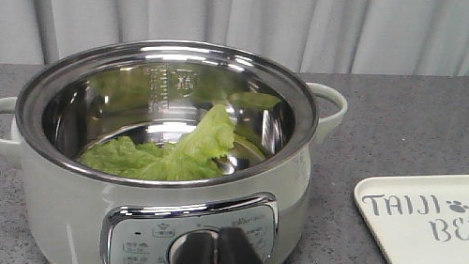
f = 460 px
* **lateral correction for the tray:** right
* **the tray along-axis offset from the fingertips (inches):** 11.0
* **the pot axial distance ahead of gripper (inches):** 6.0
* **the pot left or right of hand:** left
